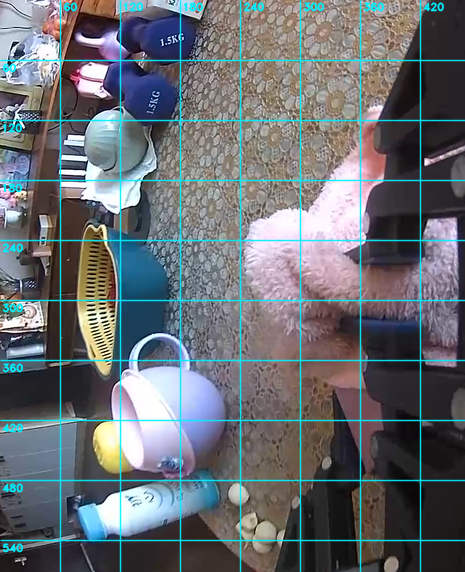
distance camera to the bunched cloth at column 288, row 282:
14 centimeters
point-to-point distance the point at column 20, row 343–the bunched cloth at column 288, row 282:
249 centimeters
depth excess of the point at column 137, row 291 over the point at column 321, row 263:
29 centimeters
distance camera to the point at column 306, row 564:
15 centimeters
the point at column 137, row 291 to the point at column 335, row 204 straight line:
32 centimeters
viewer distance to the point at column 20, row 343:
220 centimeters
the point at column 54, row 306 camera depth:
208 centimeters
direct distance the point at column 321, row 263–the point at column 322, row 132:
18 centimeters
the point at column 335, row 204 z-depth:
14 centimeters
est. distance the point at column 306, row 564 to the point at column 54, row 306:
220 centimeters
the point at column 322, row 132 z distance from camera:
27 centimeters
